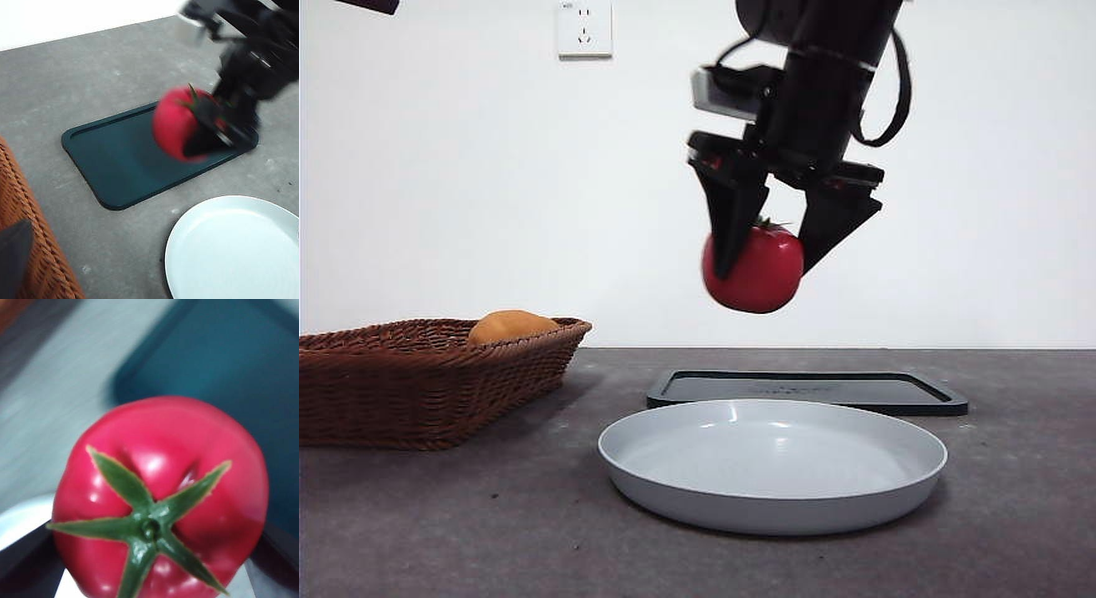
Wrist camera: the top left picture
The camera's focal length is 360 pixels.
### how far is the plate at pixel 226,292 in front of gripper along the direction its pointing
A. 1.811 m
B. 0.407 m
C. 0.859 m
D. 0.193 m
D.

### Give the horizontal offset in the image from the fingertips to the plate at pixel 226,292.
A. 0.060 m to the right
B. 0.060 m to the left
A.

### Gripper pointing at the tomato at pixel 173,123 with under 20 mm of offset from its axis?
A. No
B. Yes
A.

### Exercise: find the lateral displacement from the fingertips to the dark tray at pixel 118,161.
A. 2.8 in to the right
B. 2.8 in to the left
B.

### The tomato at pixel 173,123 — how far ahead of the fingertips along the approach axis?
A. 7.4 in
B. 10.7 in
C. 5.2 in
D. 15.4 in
B.

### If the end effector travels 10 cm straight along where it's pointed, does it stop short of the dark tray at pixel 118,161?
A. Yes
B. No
A.

